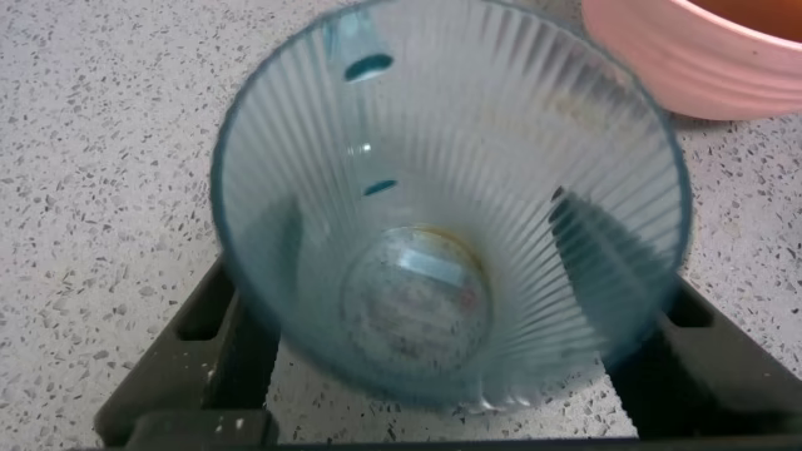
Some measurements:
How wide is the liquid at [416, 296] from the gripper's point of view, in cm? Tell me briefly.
5.7 cm
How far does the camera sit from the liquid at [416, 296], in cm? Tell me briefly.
Estimated at 15.8 cm.
